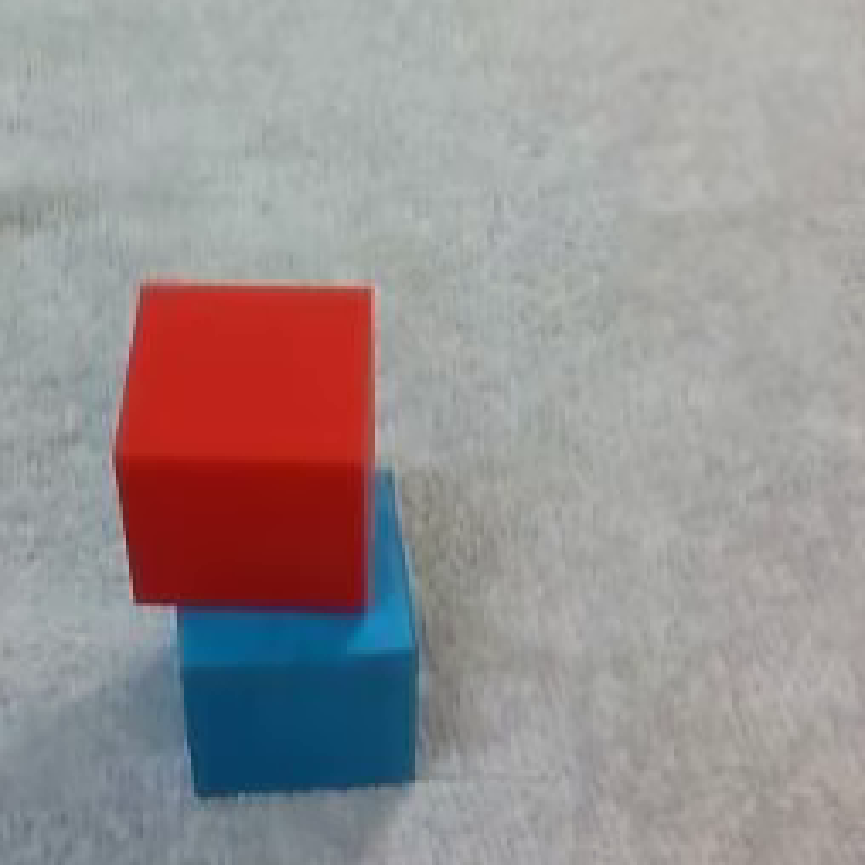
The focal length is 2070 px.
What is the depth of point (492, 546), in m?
0.38
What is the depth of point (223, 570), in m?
0.32
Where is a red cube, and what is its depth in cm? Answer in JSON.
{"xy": [250, 444], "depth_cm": 30.6}
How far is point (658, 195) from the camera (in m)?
0.45
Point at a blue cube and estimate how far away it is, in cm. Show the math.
Position in the image: (304, 693)
Opposite edges: (180, 644), (417, 624)
Apparent size = sqrt((417 - 180)**2 + (644 - 624)**2) = 238 px
True size ~ 3.7 cm
Distance = focal length * true size / apparent size = 2070 * 3.7 / 238 = 32.2 cm
